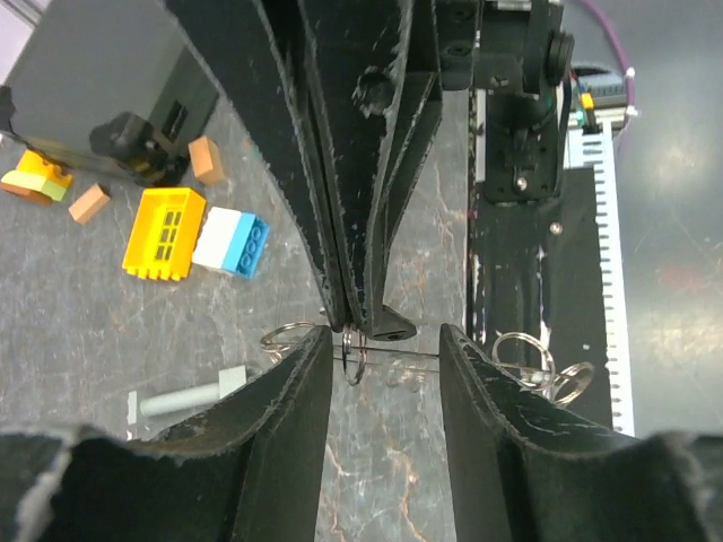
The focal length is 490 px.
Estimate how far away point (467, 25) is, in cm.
12.6
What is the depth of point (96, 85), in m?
0.536
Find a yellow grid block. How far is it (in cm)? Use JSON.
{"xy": [162, 245], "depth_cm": 55.1}
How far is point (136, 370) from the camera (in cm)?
53.1
